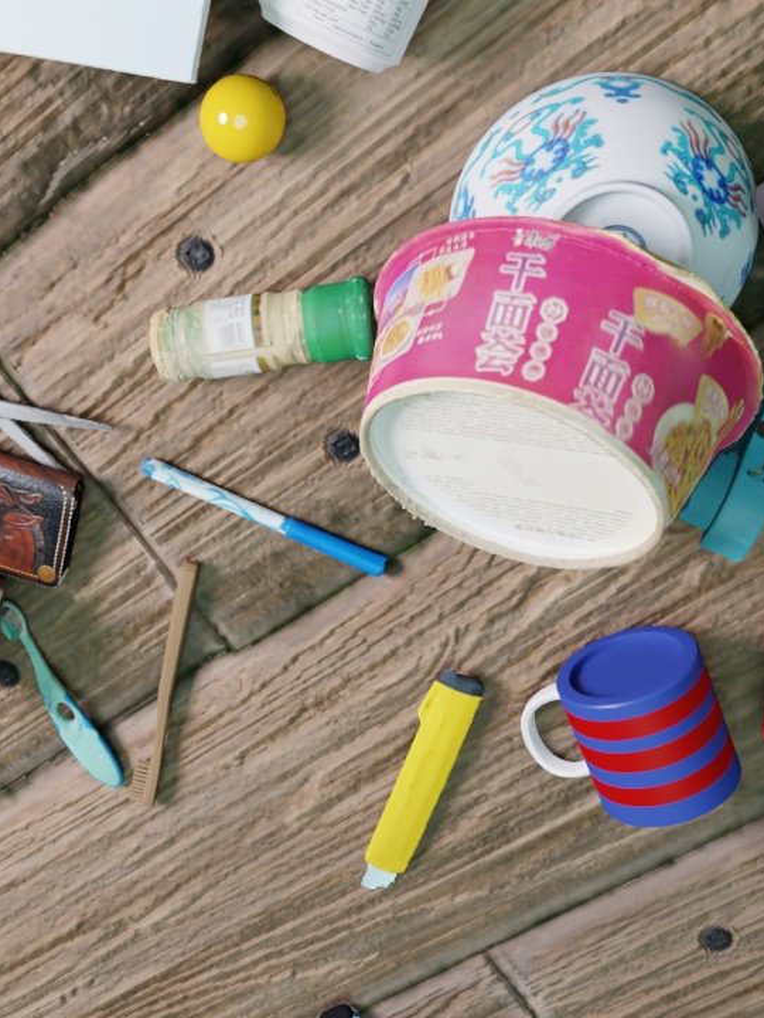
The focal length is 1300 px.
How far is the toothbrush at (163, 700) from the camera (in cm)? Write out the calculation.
Opposite edges: (193, 561), (141, 803)
Real size across the line of sight ~ 14.3 cm
Size in the image = sqrt((193 - 141)**2 + (803 - 561)**2) = 248 px
Depth = focal length * real size / size in the image = 1300 * 14.3 / 248 = 75.0 cm
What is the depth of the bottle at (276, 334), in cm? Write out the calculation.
Opposite edges: (149, 344), (374, 317)
Real size across the line of sight ~ 11.3 cm
Size in the image = sqrt((374 - 149)**2 + (344 - 317)**2) = 227 px
Depth = focal length * real size / size in the image = 1300 * 11.3 / 227 = 64.7 cm
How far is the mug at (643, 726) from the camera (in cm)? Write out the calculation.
Opposite edges: (606, 635), (675, 825)
Real size across the line of sight ~ 10.8 cm
Size in the image = sqrt((675 - 606)**2 + (825 - 635)**2) = 202 px
Depth = focal length * real size / size in the image = 1300 * 10.8 / 202 = 69.5 cm
